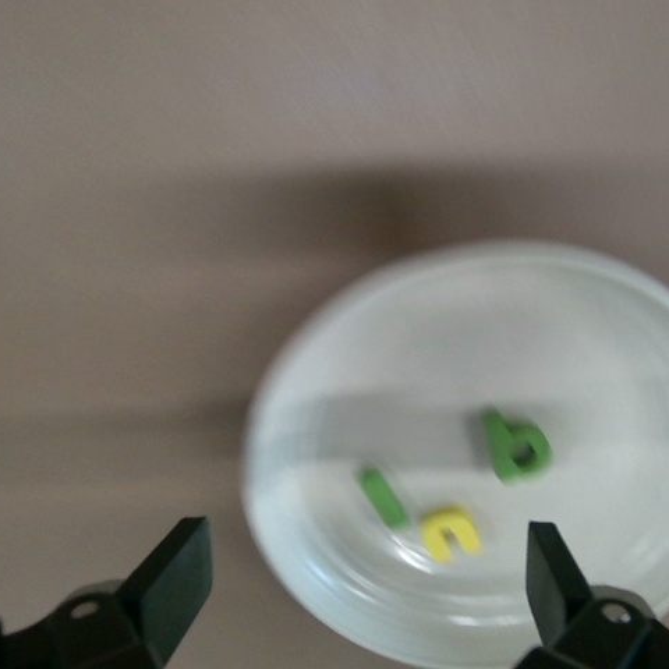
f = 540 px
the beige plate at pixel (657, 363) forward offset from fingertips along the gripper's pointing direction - 52 millimeters.
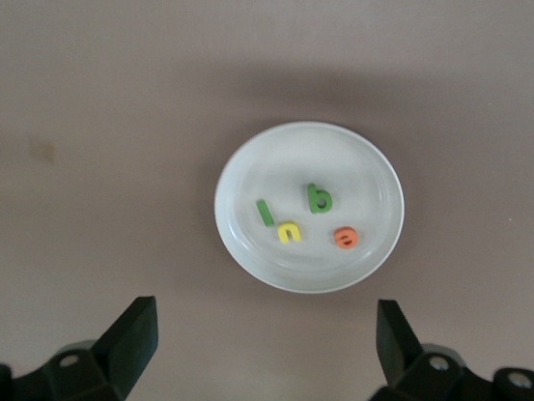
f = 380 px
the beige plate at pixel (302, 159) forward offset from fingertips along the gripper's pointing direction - 237 millimeters.
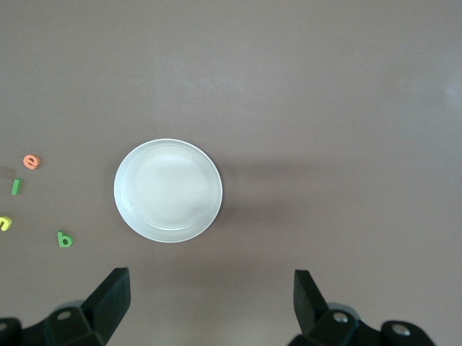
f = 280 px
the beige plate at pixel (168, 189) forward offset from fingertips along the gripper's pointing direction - 373 millimeters.
